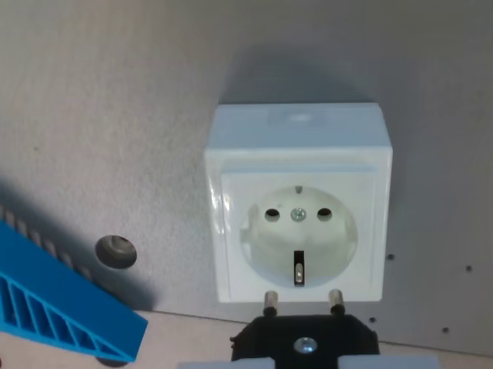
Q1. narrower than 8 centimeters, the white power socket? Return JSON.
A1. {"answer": true}

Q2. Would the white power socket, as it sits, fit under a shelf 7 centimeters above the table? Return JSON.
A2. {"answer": true}

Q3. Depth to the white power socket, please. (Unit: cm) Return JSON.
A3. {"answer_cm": 17.9}

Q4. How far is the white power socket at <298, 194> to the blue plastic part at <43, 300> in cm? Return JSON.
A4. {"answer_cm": 11.2}

